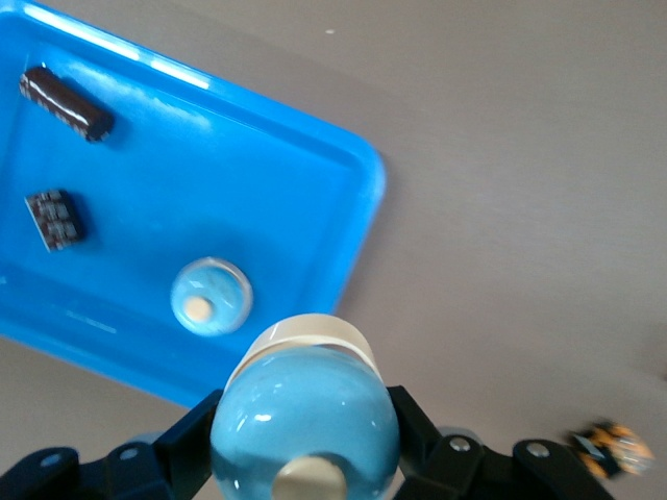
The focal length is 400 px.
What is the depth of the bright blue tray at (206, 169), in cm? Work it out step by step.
Physical span ≈ 26.2 cm
Edge pixels: (81, 365), (201, 73)
Span in pixels = √((201 - 81)² + (365 - 73)²) = 316 px
Distance = focal length × physical span / span in pixels = 400 × 26.2 / 316 = 33.2 cm
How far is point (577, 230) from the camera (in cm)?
33.6
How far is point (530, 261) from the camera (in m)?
0.34
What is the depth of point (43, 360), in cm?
38.1
